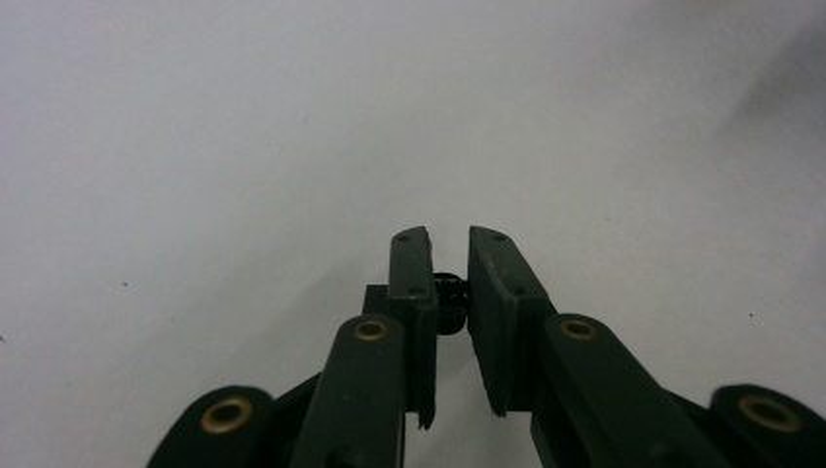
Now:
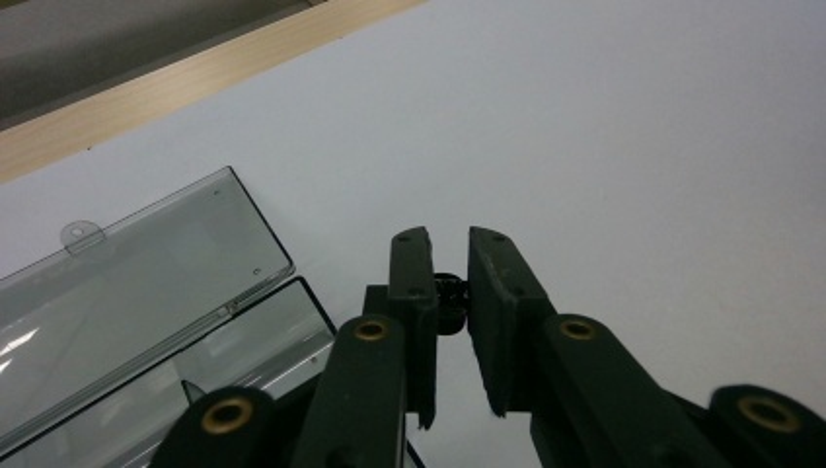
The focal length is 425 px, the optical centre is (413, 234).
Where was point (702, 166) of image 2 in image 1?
[447, 69]
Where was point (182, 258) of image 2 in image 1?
out of view
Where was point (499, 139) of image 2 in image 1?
[179, 59]
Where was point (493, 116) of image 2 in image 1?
[179, 30]
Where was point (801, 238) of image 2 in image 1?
[555, 146]
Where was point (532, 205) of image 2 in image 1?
[203, 144]
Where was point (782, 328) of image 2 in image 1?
hidden
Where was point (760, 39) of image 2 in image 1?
out of view
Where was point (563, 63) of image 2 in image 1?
out of view
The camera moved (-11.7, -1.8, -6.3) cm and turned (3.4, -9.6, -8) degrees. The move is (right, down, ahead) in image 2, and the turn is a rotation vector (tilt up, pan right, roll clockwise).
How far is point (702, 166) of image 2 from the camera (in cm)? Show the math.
Same point in image 1: (447, 69)
Lens distortion: small
Corrected for the turn = (447, 69) rotated by (-3.4, 9.6, 8) degrees = (540, 104)
Shift in x = 540 − 702 = -162 px
Pixels from centre = 540 − 413 = 127 px
Depth = (focal length × move right − pixels from centre × move ahead) / shift = (425 × (-11.7) − 127 × (-6.3)) / (-162) = (-4972.5 − (-800.1)) / (-162) = -4172.4 / (-162) = 25.8 cm
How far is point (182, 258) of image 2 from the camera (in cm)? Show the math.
Same point in image 1: out of view, so can't triangulate
Estimated depth ≈ 23.6 cm
